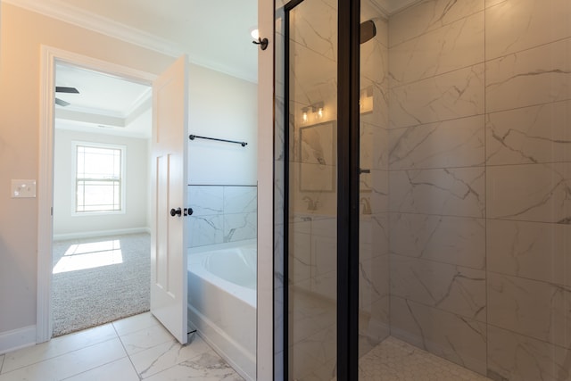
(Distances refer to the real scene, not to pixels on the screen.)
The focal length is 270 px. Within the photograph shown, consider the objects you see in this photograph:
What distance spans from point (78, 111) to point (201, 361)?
5.05 m

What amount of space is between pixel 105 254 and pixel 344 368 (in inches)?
177

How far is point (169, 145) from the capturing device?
6.85ft

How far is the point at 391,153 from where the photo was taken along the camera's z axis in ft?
6.32

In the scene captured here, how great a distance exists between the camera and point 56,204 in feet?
17.7

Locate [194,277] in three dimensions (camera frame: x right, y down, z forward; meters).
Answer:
(-0.71, 0.68, 2.10)

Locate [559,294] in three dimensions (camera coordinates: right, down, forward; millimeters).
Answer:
(1339, 509, 1309)

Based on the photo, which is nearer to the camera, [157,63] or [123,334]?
[123,334]

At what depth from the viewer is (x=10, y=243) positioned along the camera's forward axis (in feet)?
6.00

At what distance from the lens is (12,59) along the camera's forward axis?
181 centimetres

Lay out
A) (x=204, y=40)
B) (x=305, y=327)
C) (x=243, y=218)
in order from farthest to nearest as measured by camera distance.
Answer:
(x=243, y=218) → (x=204, y=40) → (x=305, y=327)

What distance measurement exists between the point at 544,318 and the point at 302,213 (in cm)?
135

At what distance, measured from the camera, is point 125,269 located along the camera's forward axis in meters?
3.56

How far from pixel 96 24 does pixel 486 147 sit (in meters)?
2.87

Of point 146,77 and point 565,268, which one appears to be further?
point 146,77

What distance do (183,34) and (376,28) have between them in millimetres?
1580

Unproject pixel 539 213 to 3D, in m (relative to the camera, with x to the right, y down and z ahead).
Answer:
(1.30, 0.12, 1.37)

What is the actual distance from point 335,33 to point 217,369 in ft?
6.38

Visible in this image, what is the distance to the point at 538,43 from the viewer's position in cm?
137

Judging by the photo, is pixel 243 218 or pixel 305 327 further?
pixel 243 218

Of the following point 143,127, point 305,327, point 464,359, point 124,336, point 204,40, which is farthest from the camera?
point 143,127

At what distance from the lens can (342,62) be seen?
1.08 meters

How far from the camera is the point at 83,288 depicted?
2855 mm
